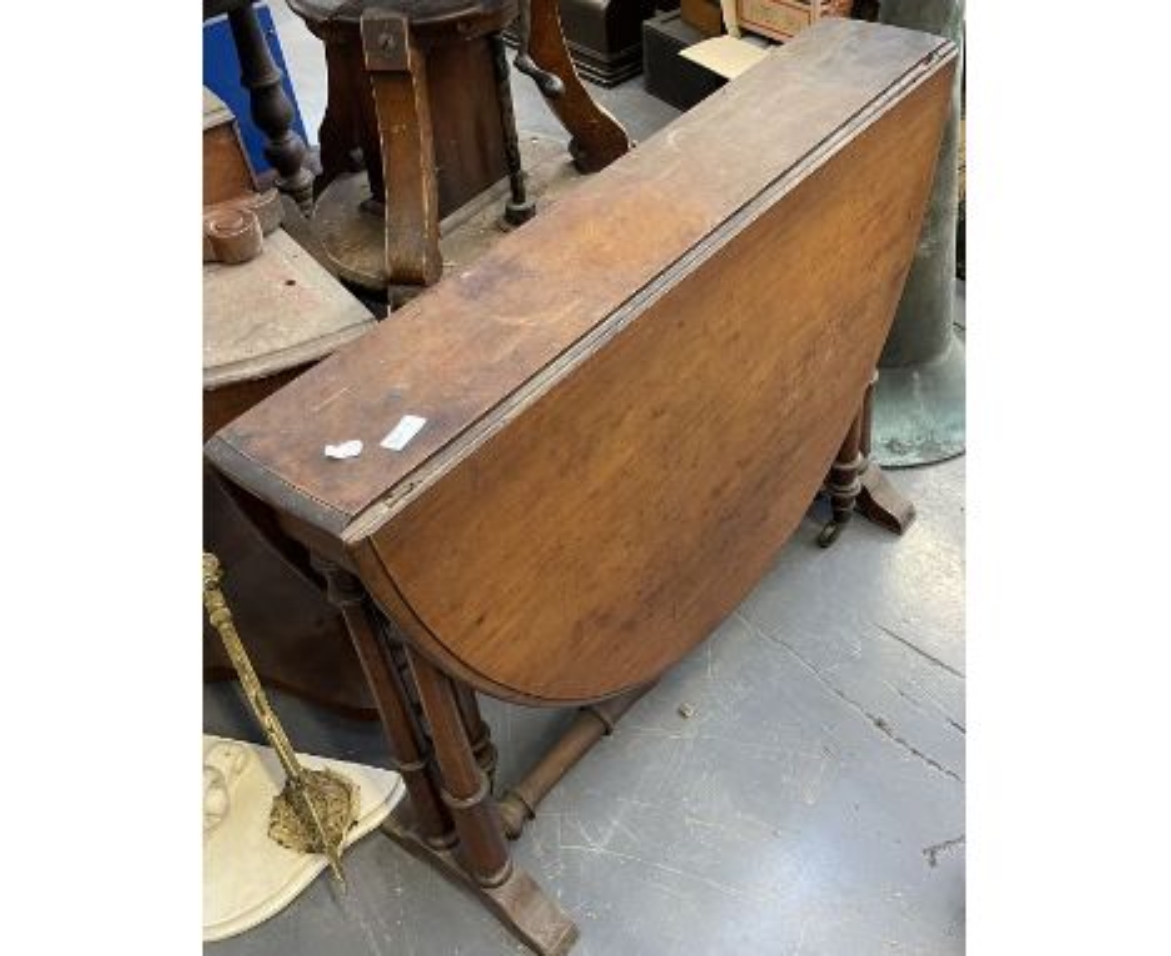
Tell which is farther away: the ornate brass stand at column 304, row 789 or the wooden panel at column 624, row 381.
the ornate brass stand
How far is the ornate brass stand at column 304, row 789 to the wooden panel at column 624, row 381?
0.72 meters
